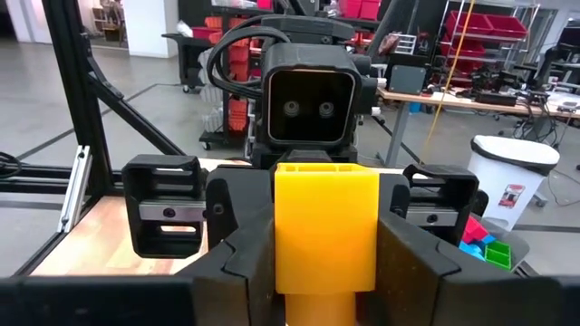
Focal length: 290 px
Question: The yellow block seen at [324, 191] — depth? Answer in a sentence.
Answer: Looking through the camera, the yellow block seen at [324, 191] is about 84 millimeters away.

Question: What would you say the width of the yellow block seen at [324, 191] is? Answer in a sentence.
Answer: In reality, the yellow block seen at [324, 191] is 31 millimeters wide.

